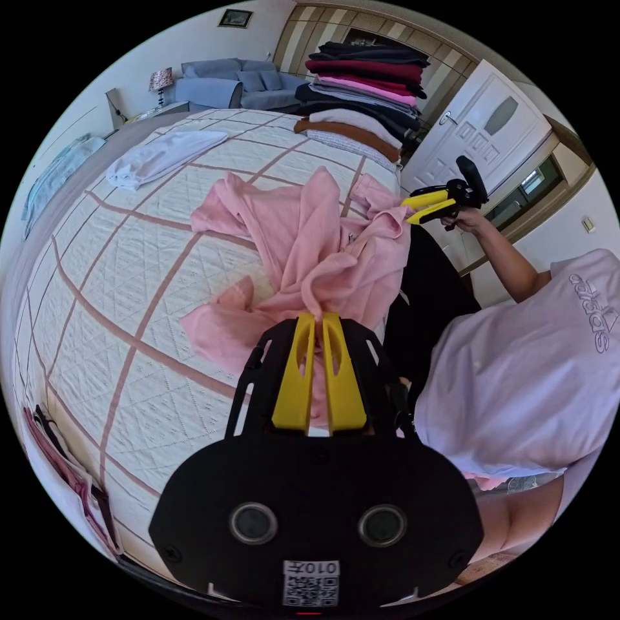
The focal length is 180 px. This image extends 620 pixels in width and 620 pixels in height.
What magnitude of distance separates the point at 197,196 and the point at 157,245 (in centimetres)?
15.0

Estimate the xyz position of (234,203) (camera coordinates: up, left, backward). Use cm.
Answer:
(18.4, 12.6, -24.8)

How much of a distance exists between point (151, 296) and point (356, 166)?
2.273 feet

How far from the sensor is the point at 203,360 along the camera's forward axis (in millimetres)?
220

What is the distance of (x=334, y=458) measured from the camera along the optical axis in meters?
0.046

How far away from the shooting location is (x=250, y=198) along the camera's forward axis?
250 mm

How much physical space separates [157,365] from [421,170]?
3.101m

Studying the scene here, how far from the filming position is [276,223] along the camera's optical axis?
0.265 m

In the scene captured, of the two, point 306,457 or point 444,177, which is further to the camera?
point 444,177

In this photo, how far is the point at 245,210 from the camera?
24.8 cm

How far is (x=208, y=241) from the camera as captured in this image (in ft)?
0.906

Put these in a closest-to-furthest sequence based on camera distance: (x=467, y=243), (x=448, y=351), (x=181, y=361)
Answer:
1. (x=181, y=361)
2. (x=448, y=351)
3. (x=467, y=243)

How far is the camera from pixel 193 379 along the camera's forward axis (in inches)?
8.16

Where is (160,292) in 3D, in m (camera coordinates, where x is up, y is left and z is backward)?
(0.039, 0.243, -0.230)

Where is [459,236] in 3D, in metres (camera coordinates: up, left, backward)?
(1.329, -2.434, -2.231)

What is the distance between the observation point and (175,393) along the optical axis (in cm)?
19.4

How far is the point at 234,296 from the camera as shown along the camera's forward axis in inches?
8.53

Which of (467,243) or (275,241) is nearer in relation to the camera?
(275,241)

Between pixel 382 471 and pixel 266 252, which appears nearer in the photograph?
pixel 382 471

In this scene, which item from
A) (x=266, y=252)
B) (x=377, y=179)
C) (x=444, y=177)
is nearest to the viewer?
(x=266, y=252)

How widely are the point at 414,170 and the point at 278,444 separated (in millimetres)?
3061

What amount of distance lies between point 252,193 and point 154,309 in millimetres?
254

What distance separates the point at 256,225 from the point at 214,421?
0.288 metres
